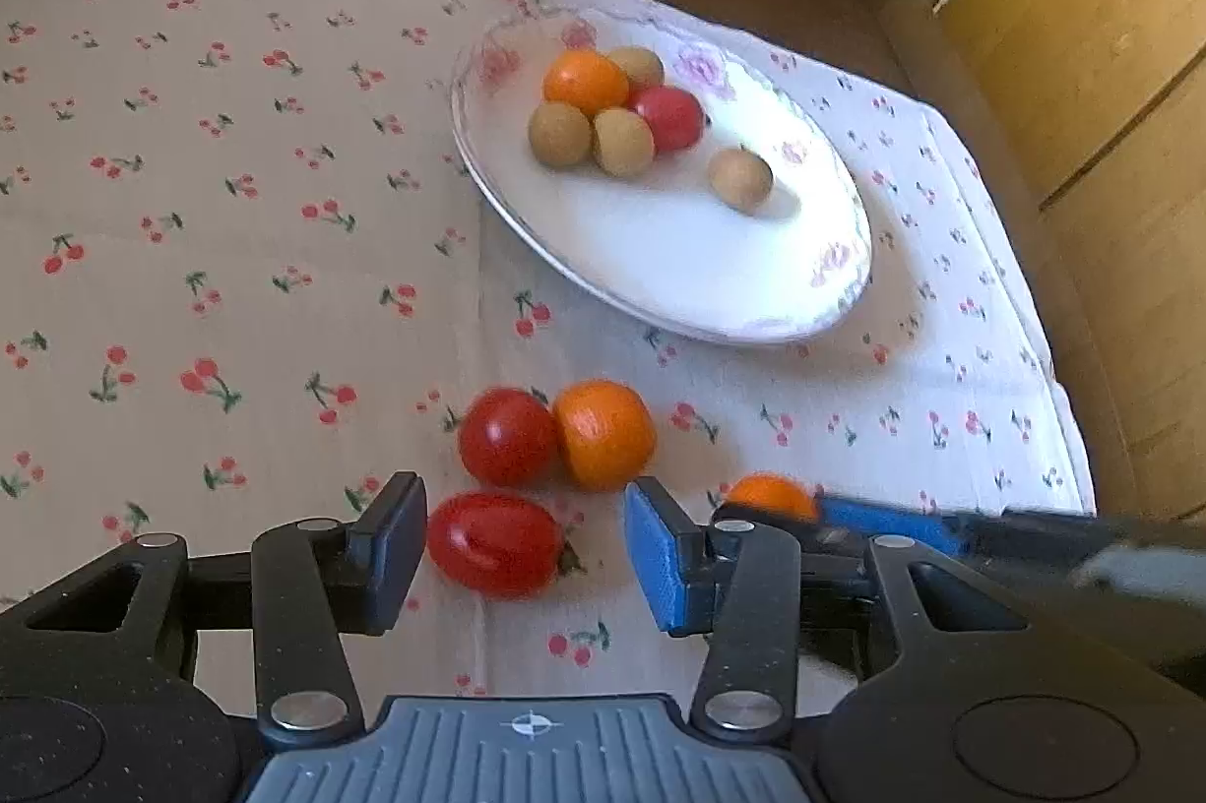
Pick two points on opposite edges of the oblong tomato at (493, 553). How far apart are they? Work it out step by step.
Real span ≈ 2.9 cm
Edges: (489, 598), (500, 492)
Span in the image = √((500 − 489)² + (598 − 492)²) = 107 px
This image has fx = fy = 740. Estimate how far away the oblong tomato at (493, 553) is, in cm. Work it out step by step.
Depth = focal length × real span ÷ span in the image = 740 × 2.9 ÷ 107 = 20.1 cm
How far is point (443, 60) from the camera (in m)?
0.319
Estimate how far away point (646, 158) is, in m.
0.287
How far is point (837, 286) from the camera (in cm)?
27.4
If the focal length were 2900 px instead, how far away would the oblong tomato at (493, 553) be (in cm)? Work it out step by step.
Depth = focal length × real span ÷ span in the image = 2900 × 2.9 ÷ 107 = 78.6 cm
